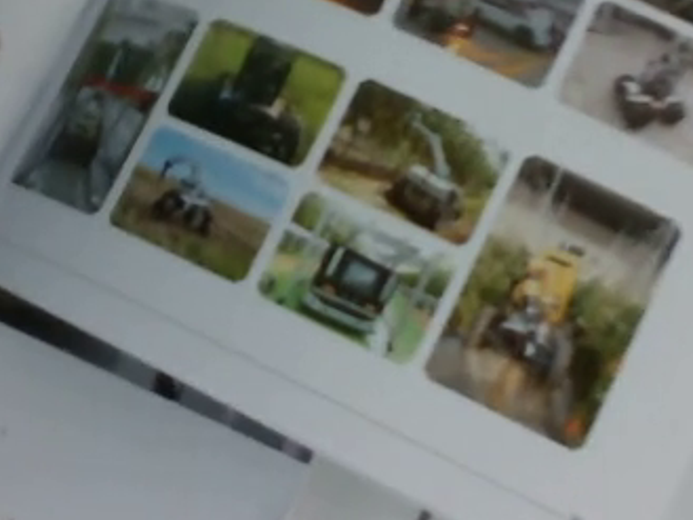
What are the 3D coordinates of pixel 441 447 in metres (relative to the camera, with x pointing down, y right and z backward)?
(0.046, 0.023, -0.309)

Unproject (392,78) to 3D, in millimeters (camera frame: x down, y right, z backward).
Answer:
(-47, 12, -327)

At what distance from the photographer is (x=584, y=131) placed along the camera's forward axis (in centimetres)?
32.1

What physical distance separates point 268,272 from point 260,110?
44mm

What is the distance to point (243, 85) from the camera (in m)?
0.332

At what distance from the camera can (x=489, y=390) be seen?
309 millimetres

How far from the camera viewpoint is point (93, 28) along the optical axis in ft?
1.150

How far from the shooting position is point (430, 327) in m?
0.312

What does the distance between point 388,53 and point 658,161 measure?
0.242 ft

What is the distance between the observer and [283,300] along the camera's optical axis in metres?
0.317

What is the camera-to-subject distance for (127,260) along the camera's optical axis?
1.061 ft

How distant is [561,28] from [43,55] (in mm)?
142

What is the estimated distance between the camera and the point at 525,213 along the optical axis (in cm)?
31.6

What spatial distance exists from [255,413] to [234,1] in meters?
0.111

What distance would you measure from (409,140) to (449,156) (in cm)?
1.1

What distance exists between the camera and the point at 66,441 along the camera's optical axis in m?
0.338

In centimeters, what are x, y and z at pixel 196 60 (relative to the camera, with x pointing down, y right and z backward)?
(-5.3, -4.0, -33.7)

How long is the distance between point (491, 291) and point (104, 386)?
4.24 inches
